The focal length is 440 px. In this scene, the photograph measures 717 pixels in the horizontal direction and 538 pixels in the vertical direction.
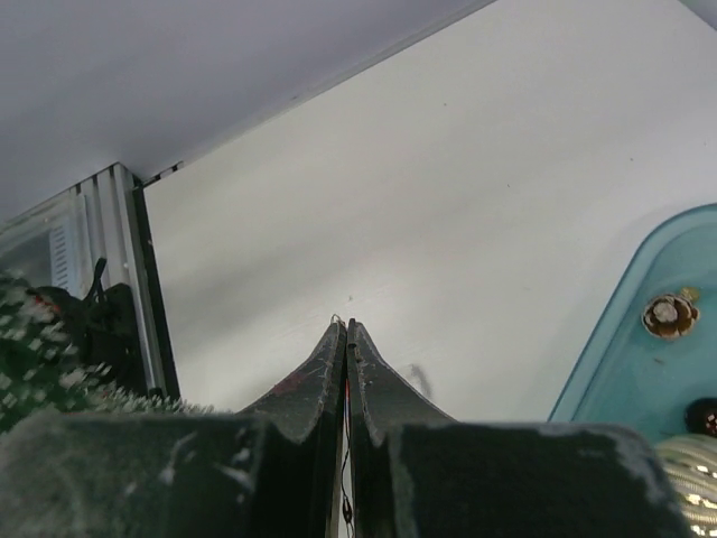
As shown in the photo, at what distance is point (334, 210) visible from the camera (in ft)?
1.716

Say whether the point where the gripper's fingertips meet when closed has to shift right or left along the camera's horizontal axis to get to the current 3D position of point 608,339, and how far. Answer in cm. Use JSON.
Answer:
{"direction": "right", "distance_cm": 18.7}

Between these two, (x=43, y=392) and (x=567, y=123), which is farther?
(x=567, y=123)

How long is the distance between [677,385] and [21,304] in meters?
0.474

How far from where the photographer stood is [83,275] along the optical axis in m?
0.593

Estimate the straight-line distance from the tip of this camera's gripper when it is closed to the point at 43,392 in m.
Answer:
0.185

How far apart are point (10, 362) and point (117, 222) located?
441 millimetres

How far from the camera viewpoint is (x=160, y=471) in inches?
1.23

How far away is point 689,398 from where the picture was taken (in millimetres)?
357

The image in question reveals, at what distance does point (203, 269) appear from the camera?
21.42 inches

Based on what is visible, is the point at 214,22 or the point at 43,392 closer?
the point at 43,392

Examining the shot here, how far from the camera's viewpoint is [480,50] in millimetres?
553

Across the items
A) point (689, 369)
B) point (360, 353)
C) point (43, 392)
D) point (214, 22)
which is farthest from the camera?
point (214, 22)

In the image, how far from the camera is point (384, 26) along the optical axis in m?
0.631

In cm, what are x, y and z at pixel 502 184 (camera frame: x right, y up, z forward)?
(15.7, 9.6, 47.6)

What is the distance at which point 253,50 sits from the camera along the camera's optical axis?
589 mm

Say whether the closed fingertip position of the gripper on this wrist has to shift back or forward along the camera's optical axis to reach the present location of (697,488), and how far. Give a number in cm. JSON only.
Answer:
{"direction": "forward", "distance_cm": 13.5}

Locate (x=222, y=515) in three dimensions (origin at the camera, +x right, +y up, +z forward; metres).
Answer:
(-0.009, -0.016, 0.030)

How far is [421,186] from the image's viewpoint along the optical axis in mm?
502

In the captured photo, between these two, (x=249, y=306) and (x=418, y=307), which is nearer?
(x=418, y=307)

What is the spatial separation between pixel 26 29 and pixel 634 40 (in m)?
0.681

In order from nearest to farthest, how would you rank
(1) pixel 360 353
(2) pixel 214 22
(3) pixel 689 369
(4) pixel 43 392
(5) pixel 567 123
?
1. (1) pixel 360 353
2. (4) pixel 43 392
3. (3) pixel 689 369
4. (5) pixel 567 123
5. (2) pixel 214 22

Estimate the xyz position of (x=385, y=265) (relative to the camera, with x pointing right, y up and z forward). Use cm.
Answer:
(3.0, 0.8, 47.8)

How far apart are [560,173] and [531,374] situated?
0.709ft

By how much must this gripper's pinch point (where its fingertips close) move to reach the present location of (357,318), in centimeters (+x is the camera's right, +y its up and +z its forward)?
(0.3, -2.8, 31.5)

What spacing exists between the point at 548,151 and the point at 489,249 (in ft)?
0.430

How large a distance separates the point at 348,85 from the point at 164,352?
41.6 cm
